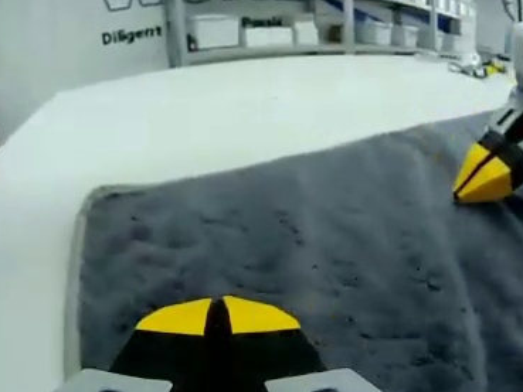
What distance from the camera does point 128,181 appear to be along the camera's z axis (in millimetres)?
256

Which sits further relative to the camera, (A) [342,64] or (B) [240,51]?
(B) [240,51]

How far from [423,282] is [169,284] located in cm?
14.3

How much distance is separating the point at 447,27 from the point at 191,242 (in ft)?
16.856

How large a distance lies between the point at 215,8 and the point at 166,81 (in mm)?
2098

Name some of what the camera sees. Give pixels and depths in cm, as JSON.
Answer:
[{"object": "grey towel", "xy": [352, 254], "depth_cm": 17.5}]

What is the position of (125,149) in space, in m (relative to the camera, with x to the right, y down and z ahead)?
(-0.159, -0.054, 0.323)

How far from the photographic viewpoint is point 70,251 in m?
0.172

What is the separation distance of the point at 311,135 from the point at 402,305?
0.801 feet

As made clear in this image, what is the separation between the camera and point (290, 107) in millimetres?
457

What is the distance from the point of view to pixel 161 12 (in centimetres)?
211.8

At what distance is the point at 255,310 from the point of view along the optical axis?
10.5 centimetres

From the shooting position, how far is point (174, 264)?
6.65 inches

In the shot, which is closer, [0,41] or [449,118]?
[449,118]

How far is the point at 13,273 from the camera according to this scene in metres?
0.145

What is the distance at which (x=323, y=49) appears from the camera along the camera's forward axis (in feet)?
7.817

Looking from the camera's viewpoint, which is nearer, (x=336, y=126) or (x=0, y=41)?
(x=336, y=126)

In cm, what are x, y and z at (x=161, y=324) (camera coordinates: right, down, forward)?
(-3.2, 4.4, 9.1)
